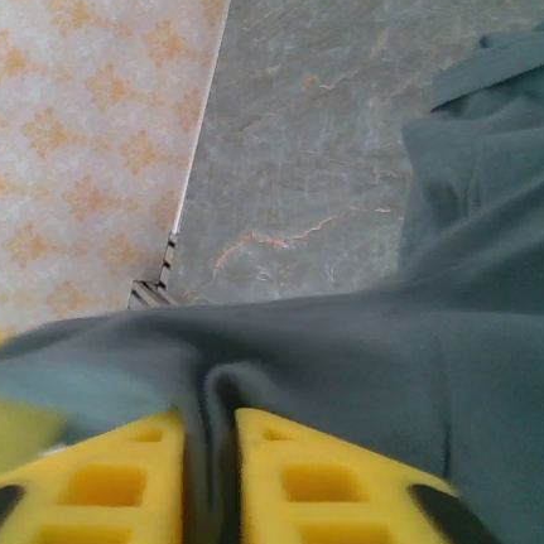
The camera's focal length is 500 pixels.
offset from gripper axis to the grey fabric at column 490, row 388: Right: 4.4 in; down: 2.6 in
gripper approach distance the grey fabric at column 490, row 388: 3.3 in
